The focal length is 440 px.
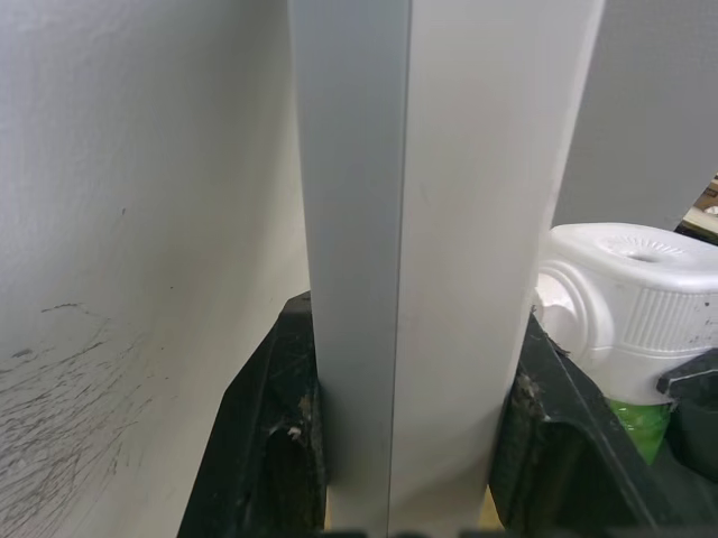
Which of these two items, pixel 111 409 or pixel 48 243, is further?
pixel 111 409

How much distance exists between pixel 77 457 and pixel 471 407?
0.097 metres

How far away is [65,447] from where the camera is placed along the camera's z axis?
0.100 m

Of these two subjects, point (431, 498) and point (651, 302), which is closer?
point (431, 498)

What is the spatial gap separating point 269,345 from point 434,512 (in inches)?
1.49

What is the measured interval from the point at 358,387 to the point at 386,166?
1.19 inches

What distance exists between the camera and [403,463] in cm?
6.5

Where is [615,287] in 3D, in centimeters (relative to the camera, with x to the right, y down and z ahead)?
(6.1, 0.5, 10.6)

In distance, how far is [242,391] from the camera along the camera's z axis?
2.45 inches

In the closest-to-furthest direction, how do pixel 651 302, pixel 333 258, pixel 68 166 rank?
pixel 333 258
pixel 68 166
pixel 651 302

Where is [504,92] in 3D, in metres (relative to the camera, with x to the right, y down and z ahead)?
(0.016, -0.019, 0.048)

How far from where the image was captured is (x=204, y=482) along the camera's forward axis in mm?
55

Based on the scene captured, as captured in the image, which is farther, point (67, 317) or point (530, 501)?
point (67, 317)

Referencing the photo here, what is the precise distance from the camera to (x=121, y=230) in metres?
0.094

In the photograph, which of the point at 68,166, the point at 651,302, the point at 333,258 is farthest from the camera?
the point at 651,302

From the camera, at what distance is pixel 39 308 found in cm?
8.3

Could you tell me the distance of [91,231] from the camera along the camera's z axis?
0.088 metres

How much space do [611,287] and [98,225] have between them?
0.116 m

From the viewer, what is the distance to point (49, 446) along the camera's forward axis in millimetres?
96

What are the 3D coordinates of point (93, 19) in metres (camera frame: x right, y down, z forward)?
(-0.044, -0.041, 0.073)

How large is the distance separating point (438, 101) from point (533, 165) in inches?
0.54

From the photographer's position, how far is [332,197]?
0.174ft
